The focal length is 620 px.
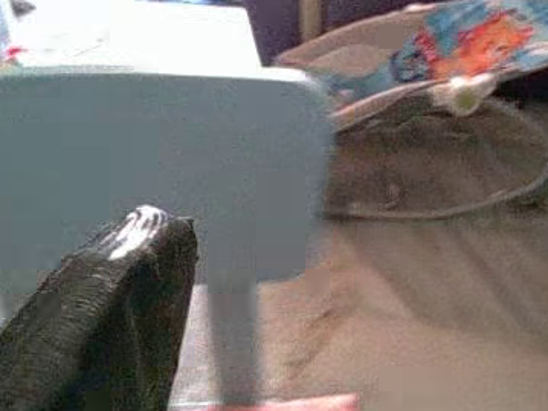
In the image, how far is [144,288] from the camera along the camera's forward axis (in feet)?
0.262

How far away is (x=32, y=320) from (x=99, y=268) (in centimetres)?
1.0

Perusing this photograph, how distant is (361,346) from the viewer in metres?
1.009

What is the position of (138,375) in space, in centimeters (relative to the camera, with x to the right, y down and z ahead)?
(-1.6, 2.1, 7.9)

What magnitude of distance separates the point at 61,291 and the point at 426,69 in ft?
4.456

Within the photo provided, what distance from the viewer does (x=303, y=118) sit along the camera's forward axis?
0.461m

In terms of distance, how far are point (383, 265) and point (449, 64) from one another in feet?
1.597

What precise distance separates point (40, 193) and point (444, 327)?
73.0cm

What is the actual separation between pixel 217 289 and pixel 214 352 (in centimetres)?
6.3

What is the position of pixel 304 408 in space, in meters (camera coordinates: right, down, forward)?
(0.028, 0.180, 0.555)

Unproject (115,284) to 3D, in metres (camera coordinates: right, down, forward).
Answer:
(-0.018, 0.009, 0.074)

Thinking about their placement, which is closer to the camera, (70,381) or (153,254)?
(70,381)

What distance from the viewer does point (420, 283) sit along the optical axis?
43.39 inches

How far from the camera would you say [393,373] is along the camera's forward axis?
96.2 centimetres

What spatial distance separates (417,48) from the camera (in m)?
1.361

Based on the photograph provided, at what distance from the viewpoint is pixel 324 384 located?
96.1 cm

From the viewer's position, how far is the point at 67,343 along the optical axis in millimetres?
66

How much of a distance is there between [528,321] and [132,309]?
1.056m

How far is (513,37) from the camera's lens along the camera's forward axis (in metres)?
1.230
